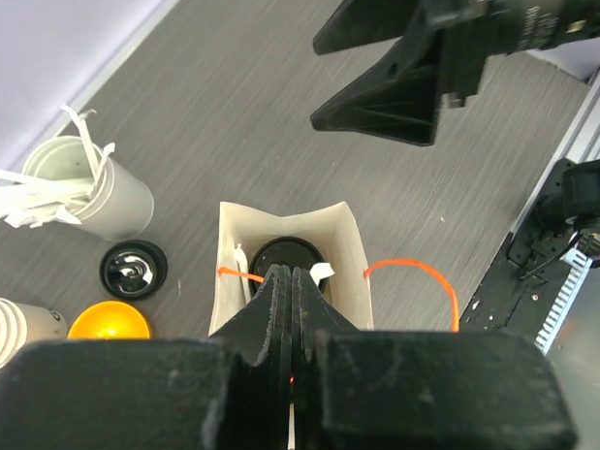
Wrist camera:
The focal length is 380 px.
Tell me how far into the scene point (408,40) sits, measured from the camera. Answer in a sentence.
It's about 17.9 cm away.
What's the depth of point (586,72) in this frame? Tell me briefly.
Approximately 68.8 cm.
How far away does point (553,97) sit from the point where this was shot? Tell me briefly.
Maybe 65.2 cm.
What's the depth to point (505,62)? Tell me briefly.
66.7 cm, roughly.
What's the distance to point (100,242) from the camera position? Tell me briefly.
59.1 cm from the camera.
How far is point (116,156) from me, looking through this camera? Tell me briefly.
Maybe 62.4 cm.
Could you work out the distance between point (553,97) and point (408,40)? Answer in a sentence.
They're about 62.6 cm apart.
